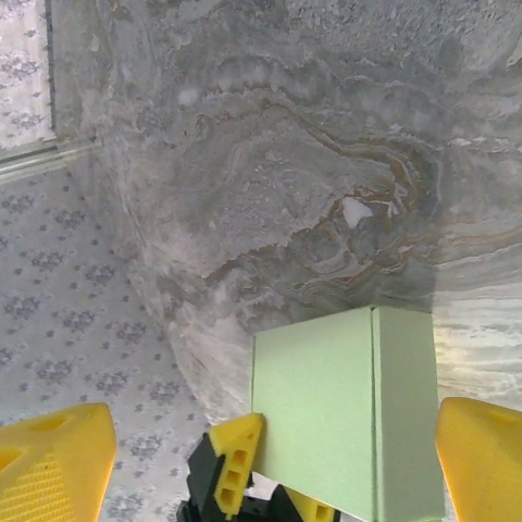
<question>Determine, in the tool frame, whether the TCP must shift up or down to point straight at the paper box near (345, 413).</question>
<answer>The gripper should go down.</answer>
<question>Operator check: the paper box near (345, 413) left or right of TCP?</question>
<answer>It's right for the paper box near (345, 413).</answer>
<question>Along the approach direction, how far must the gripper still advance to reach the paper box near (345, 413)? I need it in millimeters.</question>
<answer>The paper box near (345, 413): 98mm.</answer>
